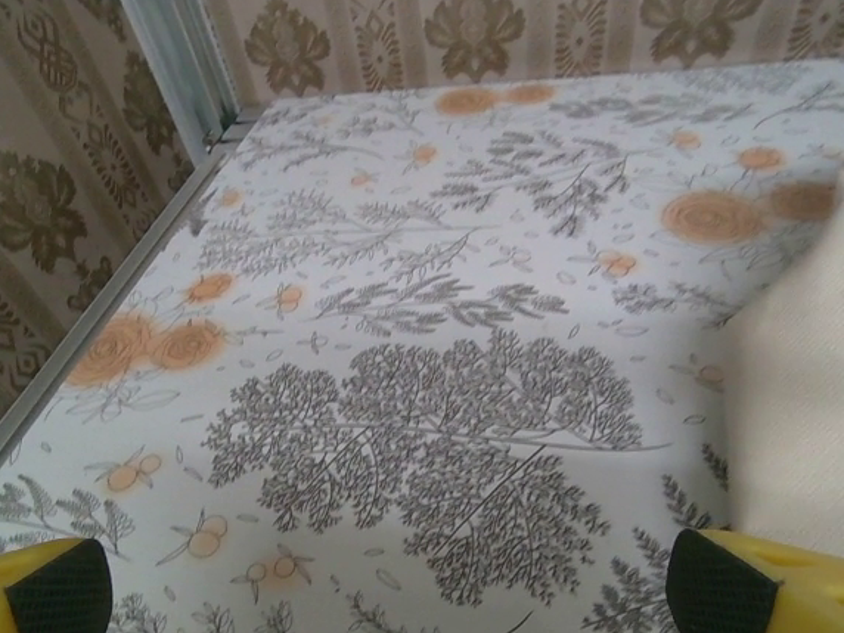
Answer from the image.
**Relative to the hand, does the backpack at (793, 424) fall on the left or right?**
right

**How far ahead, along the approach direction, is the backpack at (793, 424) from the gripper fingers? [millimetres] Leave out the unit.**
58

